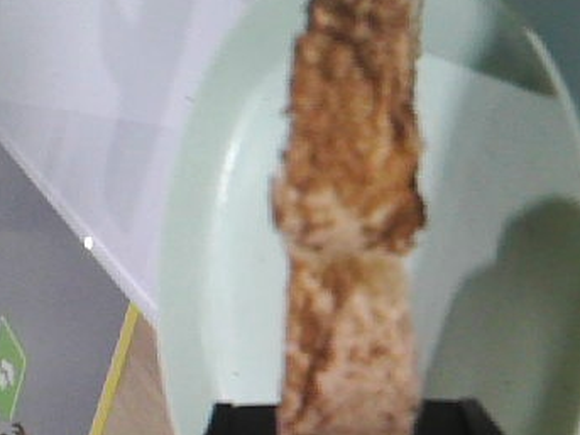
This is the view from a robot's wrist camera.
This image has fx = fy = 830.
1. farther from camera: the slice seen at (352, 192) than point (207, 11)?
No.
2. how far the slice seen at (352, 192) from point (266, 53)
206 mm.
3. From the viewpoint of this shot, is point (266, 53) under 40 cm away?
Yes.
